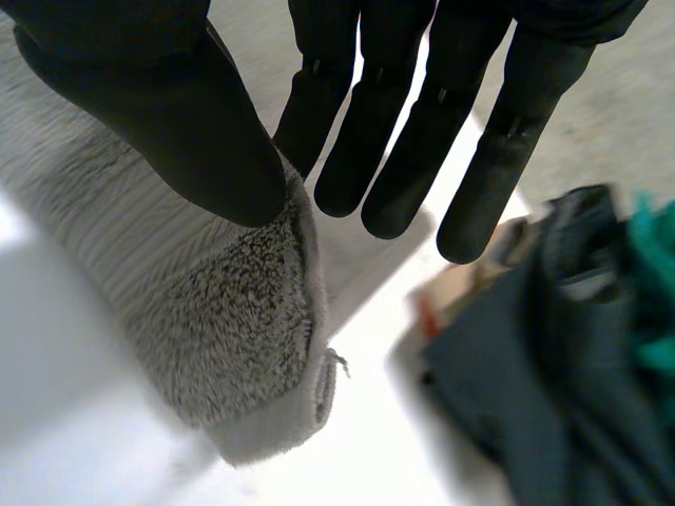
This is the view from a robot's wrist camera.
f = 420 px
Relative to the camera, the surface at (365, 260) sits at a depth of 316 mm.
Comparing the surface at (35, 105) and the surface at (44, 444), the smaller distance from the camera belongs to the surface at (44, 444).
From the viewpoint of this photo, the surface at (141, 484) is 165 mm away.
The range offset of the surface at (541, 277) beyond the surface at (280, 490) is 59 mm.
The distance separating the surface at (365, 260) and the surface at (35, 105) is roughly 219 mm.
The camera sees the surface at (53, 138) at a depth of 188 mm.
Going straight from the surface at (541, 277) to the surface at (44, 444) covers 266 mm.
